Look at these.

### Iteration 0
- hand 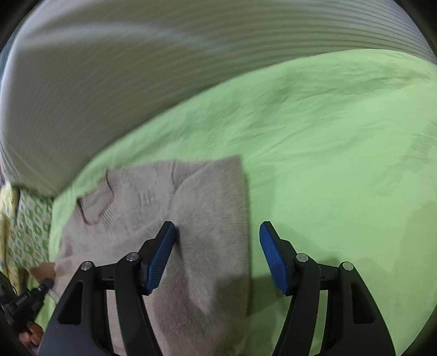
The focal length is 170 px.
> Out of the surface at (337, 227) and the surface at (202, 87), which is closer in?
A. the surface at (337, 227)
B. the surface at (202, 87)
A
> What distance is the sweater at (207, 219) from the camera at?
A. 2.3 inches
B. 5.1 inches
B

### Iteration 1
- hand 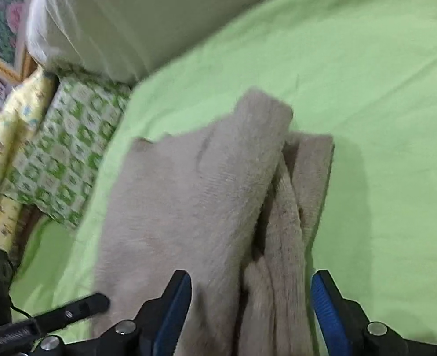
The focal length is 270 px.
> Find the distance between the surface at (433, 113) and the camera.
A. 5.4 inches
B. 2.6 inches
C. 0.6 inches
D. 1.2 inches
A
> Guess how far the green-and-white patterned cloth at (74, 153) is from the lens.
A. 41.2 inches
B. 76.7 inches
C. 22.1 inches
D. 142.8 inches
C
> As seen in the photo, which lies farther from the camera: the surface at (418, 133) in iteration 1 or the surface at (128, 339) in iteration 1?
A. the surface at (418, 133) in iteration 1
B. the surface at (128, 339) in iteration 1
A
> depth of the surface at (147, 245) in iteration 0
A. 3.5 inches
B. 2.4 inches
A
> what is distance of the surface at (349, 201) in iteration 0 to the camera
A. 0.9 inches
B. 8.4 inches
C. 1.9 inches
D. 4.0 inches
D
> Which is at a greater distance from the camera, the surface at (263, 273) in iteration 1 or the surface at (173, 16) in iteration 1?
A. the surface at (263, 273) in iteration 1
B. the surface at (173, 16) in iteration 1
B
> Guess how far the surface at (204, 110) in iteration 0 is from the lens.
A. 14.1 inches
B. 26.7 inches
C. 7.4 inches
C
